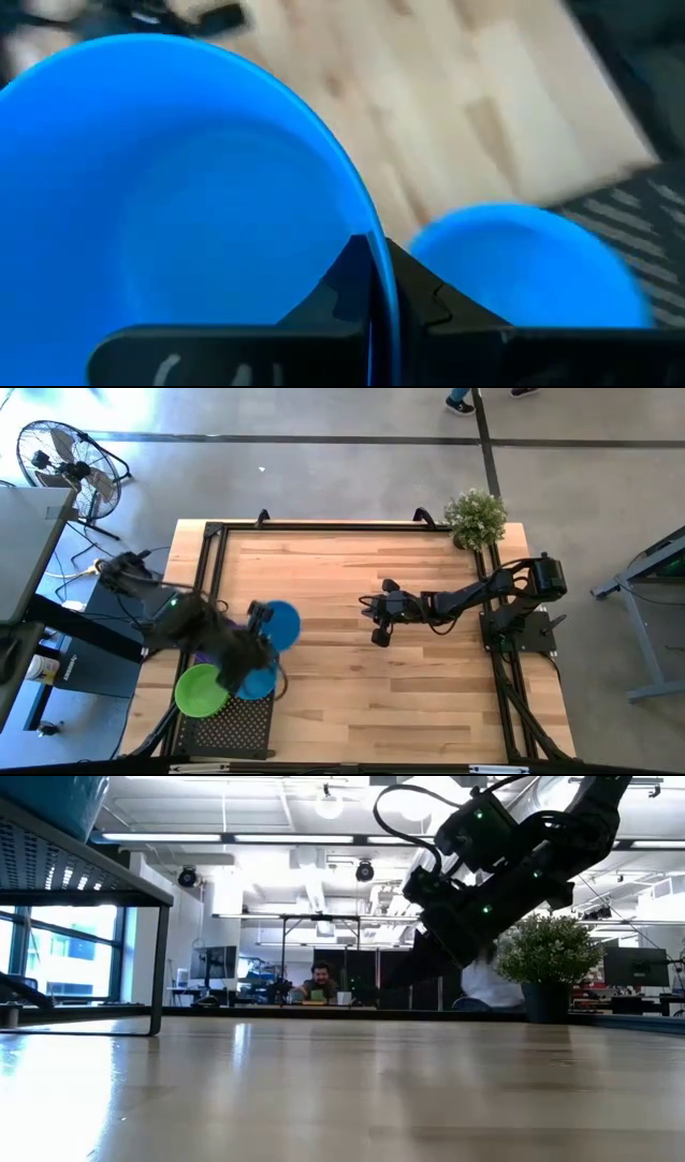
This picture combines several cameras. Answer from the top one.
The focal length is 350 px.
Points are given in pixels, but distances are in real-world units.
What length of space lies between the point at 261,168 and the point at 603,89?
1.208ft

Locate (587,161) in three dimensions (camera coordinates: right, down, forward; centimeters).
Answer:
(23.9, -3.4, 33.9)

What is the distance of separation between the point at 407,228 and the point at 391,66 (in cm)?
18.7

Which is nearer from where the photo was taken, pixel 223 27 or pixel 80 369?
pixel 80 369

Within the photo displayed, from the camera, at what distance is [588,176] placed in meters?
0.34

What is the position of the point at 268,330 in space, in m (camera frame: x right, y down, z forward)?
(-0.008, 0.013, 0.035)

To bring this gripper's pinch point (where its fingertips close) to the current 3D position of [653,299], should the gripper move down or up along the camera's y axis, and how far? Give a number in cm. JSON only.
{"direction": "down", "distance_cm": 7.5}

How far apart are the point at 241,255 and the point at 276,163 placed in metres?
0.04

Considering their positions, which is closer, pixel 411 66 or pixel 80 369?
pixel 80 369

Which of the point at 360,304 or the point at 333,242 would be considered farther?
the point at 333,242

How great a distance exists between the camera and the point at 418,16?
39.9cm

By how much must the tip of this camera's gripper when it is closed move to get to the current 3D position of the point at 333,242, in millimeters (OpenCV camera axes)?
(-14, -1, 23)

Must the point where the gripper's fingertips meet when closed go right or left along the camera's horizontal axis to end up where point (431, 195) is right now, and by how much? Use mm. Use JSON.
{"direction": "right", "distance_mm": 83}

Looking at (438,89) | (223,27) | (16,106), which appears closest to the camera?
(16,106)

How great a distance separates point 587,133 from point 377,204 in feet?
0.73

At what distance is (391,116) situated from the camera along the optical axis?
397mm

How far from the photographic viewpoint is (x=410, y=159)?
0.39 meters

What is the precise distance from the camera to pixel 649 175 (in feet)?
1.05

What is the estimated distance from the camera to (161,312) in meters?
0.15

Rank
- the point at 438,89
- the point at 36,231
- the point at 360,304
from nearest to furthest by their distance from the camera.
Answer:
the point at 360,304 → the point at 36,231 → the point at 438,89

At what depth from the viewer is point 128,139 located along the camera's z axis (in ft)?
0.43

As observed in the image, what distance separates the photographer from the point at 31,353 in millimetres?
126

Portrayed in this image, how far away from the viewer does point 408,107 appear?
393 mm

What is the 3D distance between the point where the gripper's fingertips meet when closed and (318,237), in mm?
32

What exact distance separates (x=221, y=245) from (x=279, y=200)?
0.03 meters

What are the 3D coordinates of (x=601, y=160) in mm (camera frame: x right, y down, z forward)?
(250, -35, 336)

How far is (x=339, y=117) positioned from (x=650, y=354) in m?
0.40
